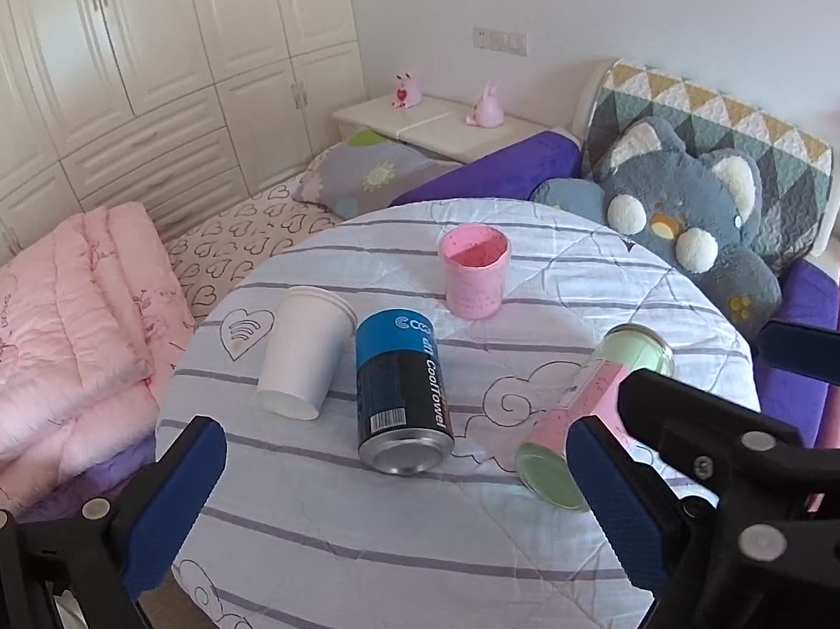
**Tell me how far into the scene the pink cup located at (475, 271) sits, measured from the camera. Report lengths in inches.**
13.7 in

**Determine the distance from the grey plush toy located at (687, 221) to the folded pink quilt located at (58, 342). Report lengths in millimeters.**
1371 mm

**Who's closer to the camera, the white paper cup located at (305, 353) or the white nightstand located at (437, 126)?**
The white paper cup

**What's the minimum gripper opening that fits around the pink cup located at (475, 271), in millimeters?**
58 mm

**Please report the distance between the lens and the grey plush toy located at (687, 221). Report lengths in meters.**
0.701 m

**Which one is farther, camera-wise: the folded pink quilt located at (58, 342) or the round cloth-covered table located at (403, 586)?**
The folded pink quilt

